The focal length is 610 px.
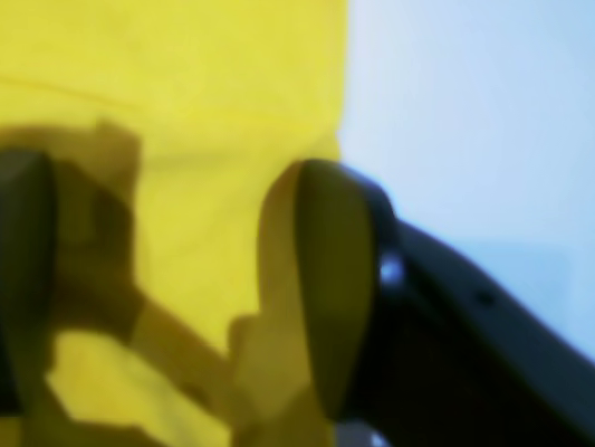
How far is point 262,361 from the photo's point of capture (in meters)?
0.120

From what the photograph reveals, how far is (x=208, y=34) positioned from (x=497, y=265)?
0.078 m

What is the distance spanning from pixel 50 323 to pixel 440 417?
71 mm

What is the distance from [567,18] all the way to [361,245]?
0.250 feet

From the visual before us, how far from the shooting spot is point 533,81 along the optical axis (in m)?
0.135

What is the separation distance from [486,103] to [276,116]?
4.3 cm

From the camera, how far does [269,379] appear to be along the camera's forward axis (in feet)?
0.396

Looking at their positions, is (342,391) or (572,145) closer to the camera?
(342,391)

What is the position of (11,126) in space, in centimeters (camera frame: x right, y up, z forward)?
(-5.4, 1.9, 10.8)

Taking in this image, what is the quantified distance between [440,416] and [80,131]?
0.257 ft

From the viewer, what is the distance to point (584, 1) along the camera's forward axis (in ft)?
0.443

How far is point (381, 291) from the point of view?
0.084 meters

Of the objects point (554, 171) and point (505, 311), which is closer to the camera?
point (505, 311)

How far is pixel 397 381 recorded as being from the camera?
87mm

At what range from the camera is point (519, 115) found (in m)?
0.136

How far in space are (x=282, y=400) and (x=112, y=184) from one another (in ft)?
0.178

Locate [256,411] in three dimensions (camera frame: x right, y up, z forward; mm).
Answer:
(-8, -37, 120)

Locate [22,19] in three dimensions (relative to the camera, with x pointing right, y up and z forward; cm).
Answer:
(-5.0, 3.8, 10.6)

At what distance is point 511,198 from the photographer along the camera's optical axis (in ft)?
0.456

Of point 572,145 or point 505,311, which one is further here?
point 572,145

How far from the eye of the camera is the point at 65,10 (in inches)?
4.26
